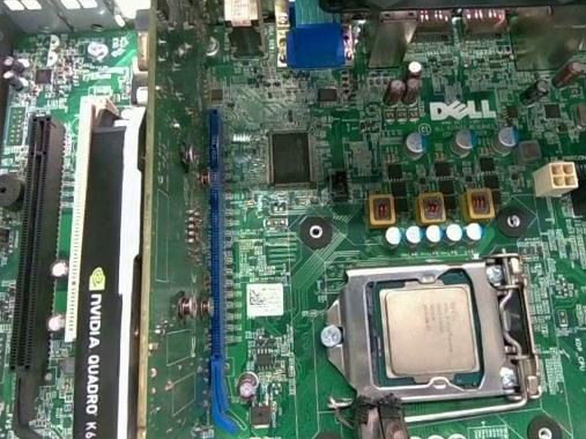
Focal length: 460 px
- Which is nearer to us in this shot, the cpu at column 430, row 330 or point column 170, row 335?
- point column 170, row 335
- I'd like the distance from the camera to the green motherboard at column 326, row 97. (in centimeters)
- approximately 17.9 cm
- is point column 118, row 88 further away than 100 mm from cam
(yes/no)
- yes
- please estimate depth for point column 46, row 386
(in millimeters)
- approximately 162 mm
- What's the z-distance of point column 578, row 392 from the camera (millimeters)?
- approximately 158 mm
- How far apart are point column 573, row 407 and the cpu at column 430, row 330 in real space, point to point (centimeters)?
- approximately 5.8 cm
